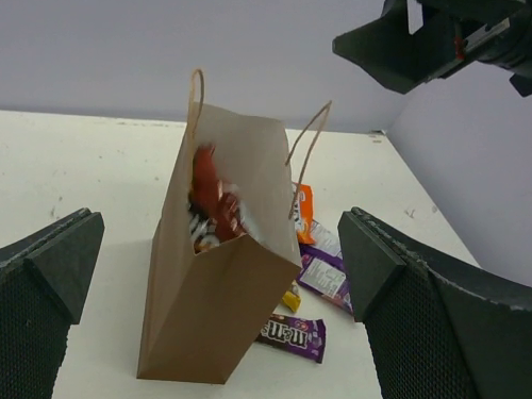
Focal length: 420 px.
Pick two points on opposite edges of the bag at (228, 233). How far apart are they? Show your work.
Actual size ≈ 33.1 cm
Edges: (211, 383), (242, 115)
Size in pixels = √((242 − 211)² + (383 − 115)²) = 270 px
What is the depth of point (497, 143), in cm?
86.3
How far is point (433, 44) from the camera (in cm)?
32.0
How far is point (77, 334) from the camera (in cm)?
51.1
